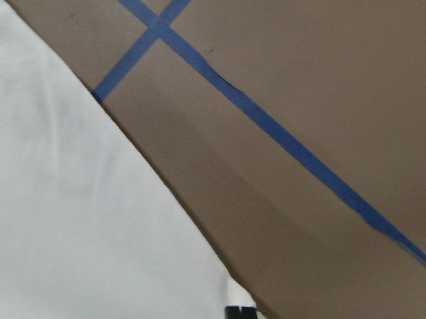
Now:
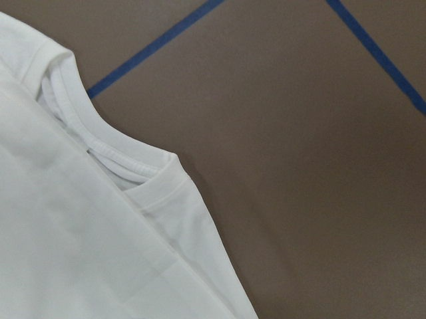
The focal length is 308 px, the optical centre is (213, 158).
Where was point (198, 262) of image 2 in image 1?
out of view
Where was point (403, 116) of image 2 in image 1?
[356, 245]
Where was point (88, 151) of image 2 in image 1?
out of view
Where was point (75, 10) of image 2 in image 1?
out of view
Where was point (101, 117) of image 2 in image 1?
out of view
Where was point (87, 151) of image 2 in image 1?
out of view
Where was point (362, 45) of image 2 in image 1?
[284, 153]
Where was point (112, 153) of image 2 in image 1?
out of view
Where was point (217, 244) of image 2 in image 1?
out of view
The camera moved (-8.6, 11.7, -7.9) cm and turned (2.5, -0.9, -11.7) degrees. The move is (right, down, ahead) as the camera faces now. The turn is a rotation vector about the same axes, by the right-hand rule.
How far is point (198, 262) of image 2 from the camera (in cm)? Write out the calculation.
Same point in image 1: out of view, so can't triangulate
Depth ≈ 26.7 cm
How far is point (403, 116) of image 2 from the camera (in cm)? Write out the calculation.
Same point in image 1: (356, 245)
Lens distortion: small
Without the rotation = (356, 245) rotated by (-2.5, 0.9, 11.7) degrees = (342, 289)
Shift in y = 289 − 116 = 173 px
Pixels from centre = 289 − 158 = 131 px
Depth = (focal length × move down − pixels from centre × move ahead) ÷ shift = (308 × 11.7 − 131 × (-7.9)) ÷ 173 = (3603.6 − (-1034.9)) ÷ 173 = 4638.5 ÷ 173 = 26.8 cm
